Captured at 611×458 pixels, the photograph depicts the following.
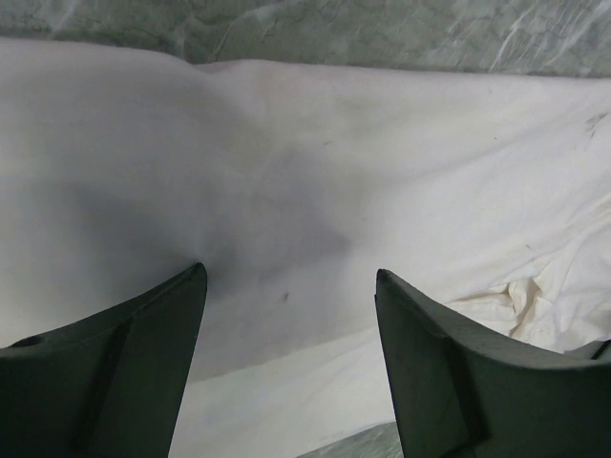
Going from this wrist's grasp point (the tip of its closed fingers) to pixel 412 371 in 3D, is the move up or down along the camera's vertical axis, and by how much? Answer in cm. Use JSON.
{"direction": "down", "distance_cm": 1.9}

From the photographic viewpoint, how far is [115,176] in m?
0.121

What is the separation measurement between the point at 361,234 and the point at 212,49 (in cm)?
10.6

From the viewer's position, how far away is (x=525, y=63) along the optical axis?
0.596ft

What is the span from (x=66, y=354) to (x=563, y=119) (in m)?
0.260

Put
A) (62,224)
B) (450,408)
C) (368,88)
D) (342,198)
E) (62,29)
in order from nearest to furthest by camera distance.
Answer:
(450,408), (62,29), (62,224), (368,88), (342,198)

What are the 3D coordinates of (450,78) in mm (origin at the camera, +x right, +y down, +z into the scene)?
(65, -68, 165)

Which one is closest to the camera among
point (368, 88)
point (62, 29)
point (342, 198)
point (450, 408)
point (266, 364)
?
point (450, 408)

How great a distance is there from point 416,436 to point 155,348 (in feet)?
0.238

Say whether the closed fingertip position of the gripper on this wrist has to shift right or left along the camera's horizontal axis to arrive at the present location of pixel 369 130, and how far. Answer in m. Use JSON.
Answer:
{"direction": "right", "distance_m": 0.034}

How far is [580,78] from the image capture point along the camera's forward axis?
0.676 feet

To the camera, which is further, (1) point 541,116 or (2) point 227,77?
(1) point 541,116

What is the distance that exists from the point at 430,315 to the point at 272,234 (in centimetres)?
8.2

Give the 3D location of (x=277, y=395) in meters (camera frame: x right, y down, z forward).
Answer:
(-0.015, 0.094, 0.212)

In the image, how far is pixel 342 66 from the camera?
139mm

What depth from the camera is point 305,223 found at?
165mm

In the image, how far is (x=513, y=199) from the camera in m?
0.230

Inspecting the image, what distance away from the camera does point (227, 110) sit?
12.8cm

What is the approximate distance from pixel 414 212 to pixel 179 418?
158 mm

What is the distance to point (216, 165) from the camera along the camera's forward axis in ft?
0.443

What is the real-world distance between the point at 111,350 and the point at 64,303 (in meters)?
0.069

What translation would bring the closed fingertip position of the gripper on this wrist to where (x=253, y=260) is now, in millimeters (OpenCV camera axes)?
(-16, -5, 12)

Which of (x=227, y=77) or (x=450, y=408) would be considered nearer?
(x=450, y=408)

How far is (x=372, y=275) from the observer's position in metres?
0.199

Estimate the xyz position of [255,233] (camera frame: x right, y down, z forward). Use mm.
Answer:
(-20, 1, 156)

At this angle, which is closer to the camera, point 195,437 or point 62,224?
point 62,224

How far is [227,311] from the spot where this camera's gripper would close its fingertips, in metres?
0.037
